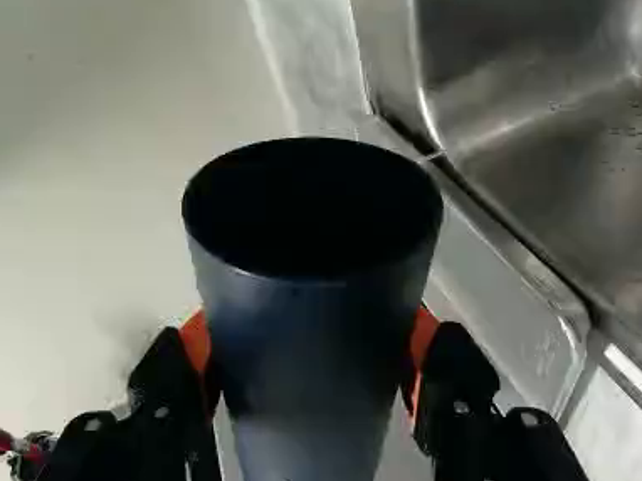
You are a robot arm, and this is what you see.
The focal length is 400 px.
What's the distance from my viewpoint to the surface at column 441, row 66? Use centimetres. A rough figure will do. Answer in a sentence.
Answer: The surface at column 441, row 66 sits 33 cm from the camera.
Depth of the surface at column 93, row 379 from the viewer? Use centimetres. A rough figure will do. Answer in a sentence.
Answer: As far as I can tell, the surface at column 93, row 379 is 65 cm from the camera.
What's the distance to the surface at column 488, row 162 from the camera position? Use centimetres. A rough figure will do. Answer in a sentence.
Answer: Along the camera's viewing axis, the surface at column 488, row 162 is 32 cm out.
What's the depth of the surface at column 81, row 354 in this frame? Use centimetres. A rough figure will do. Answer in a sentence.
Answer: The scene depth at the surface at column 81, row 354 is 61 cm.
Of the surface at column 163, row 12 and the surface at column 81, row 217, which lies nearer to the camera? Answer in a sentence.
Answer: Comparing the surface at column 163, row 12 with the surface at column 81, row 217, the nearer to the camera is the surface at column 163, row 12.
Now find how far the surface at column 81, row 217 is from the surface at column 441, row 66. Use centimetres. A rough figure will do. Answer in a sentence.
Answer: From the surface at column 441, row 66 to the surface at column 81, row 217 it is 43 cm.
